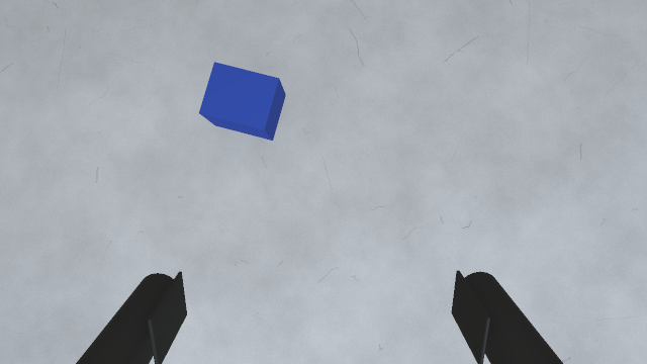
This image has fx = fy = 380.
Q1. How far off is the block from whoever took this picture (centimetres)?
A1. 21.2

Q2. How far off is the surface at [549, 52] from whoever took this picture (centimetres)?
A2. 24.0

Q3. How far off is the surface at [239, 283] from whoever took this picture (centimetres)?
A3. 23.2

Q4. How far off is the surface at [290, 53] from whoever took this picture (centimetres)?
A4. 24.5

Q5. vertical offset of the block from the tool axis in the end effector's frame (centimetres)? Positive means up.
A5. 4.2

Q6. If I wanted my jaws lined up with the surface at [239, 283], how far would I slide sideways (centimetres)? Count right as positive.
A6. -4.9

Q7. Is the tool tip left of the block? Write 1 for yes and 0 for no.
A7. 0

